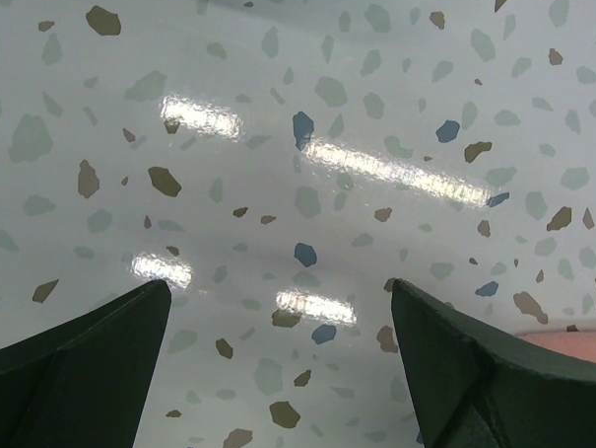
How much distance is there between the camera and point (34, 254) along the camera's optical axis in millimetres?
217

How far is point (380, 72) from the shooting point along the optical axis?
0.225 metres

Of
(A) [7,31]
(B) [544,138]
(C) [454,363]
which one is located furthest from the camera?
(B) [544,138]

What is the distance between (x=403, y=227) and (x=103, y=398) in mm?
184

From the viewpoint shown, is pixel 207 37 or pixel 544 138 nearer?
pixel 207 37

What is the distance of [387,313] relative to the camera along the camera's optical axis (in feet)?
0.787

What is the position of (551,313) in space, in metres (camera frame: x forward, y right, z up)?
(0.250, 0.168, -0.059)

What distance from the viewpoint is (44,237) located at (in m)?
0.217

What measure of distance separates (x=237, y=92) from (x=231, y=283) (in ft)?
0.365

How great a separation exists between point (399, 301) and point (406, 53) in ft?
0.517

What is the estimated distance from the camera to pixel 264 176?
225mm

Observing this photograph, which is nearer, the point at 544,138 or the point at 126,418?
the point at 126,418

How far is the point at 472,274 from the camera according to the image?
0.243 meters

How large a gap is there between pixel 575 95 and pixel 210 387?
0.291 metres

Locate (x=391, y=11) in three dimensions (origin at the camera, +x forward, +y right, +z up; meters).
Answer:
(0.222, 0.055, 0.124)

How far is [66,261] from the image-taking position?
0.219m

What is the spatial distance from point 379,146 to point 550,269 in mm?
140

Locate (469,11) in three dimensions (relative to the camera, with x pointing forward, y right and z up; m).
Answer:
(0.227, 0.102, 0.127)

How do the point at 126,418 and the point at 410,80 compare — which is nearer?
the point at 126,418

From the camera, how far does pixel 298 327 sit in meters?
0.236

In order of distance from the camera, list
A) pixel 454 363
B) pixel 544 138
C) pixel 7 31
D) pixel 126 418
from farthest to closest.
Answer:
pixel 544 138 > pixel 7 31 > pixel 126 418 > pixel 454 363

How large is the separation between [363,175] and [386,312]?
0.087 meters

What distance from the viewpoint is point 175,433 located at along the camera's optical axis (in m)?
0.235
